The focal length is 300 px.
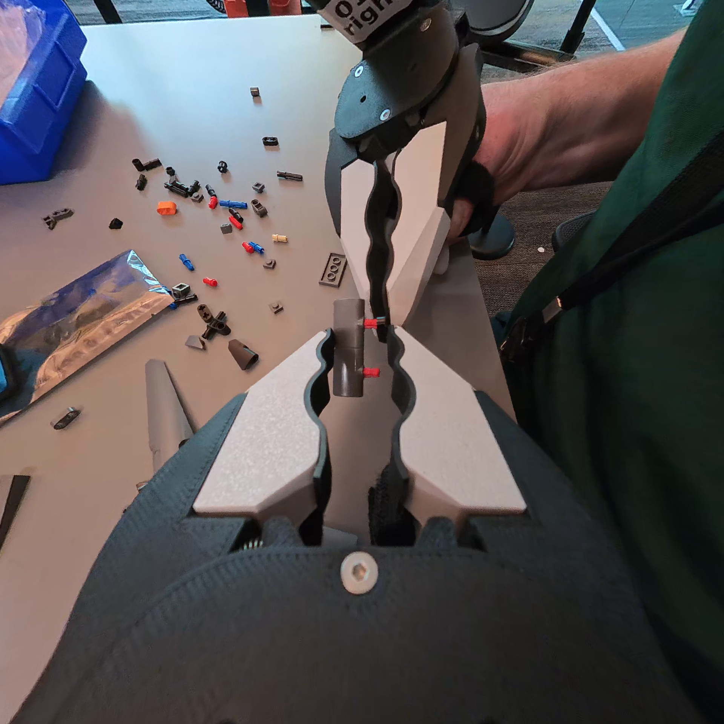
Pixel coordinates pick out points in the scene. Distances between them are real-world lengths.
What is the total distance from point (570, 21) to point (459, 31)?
2861 mm

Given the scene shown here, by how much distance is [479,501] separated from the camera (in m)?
0.063

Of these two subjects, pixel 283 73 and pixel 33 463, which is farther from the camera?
pixel 283 73

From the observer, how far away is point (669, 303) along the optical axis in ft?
0.442

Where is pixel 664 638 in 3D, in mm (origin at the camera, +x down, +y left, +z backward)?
(125, -137, -137)

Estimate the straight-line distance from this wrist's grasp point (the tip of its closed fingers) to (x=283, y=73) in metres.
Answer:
0.397

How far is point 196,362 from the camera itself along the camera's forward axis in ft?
0.706

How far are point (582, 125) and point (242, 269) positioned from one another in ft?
0.854

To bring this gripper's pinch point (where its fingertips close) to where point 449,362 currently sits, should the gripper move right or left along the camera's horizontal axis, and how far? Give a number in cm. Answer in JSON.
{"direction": "right", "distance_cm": 6.1}

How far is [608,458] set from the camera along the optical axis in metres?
0.146

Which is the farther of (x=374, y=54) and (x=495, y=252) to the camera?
(x=495, y=252)

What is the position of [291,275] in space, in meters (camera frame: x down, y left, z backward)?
(-0.070, 0.057, -0.245)

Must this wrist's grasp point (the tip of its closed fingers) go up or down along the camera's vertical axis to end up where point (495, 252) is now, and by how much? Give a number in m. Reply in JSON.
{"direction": "up", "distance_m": 0.399}

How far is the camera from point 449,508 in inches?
2.49

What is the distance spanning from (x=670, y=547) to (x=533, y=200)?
1.537 meters

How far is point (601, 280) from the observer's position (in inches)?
6.52

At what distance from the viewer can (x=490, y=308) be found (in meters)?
1.090

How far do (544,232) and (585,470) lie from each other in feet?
4.523

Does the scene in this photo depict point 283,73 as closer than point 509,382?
No

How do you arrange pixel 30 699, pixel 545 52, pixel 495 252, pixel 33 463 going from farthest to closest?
1. pixel 495 252
2. pixel 545 52
3. pixel 33 463
4. pixel 30 699

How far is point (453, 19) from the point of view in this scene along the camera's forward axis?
0.459 ft

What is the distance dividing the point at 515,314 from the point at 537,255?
1156 mm

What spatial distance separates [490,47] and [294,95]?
205 millimetres

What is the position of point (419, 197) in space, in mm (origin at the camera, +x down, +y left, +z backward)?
(-77, -27, -143)

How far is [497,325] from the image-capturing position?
0.360m

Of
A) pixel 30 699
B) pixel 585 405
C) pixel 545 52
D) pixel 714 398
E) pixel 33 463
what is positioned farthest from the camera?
pixel 545 52

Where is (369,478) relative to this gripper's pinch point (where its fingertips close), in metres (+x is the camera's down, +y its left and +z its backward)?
(0.086, -0.004, -0.032)
